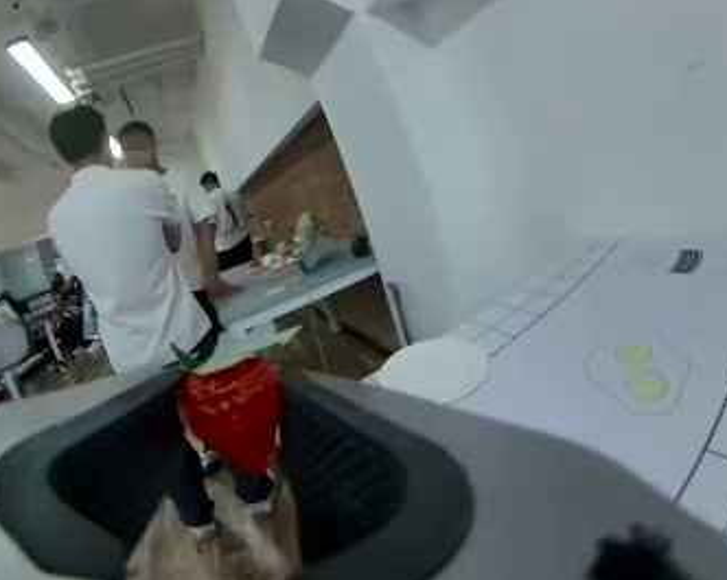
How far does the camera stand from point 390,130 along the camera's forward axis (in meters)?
0.84

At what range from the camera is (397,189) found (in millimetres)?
946

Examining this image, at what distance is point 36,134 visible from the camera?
2.60 meters

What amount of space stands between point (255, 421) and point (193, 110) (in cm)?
488.3

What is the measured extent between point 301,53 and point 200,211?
848 mm

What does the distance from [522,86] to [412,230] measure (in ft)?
1.53

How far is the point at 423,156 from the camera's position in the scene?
81.7 centimetres

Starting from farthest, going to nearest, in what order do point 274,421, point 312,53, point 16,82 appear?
point 16,82 > point 312,53 > point 274,421

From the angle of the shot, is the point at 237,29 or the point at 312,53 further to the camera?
the point at 237,29

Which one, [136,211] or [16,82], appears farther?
[16,82]

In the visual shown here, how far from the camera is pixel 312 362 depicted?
2.27 m

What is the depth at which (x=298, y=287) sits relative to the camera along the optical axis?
1.24m

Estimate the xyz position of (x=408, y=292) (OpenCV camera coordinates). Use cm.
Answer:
(14.6, 0.8, 115.2)

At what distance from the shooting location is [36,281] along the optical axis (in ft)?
10.57

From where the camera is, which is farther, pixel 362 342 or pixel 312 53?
pixel 362 342

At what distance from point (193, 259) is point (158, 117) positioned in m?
3.60

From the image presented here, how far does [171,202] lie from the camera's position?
33.43 inches

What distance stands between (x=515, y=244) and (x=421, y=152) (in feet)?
1.19

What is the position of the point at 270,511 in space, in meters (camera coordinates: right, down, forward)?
(-0.271, 0.810, 1.122)

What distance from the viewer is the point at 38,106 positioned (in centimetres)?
210.4

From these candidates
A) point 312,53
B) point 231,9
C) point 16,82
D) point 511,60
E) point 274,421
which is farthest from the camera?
point 16,82

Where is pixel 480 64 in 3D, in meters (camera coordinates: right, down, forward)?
(0.323, -0.516, 0.722)

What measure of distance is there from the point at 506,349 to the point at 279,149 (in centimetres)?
185.6
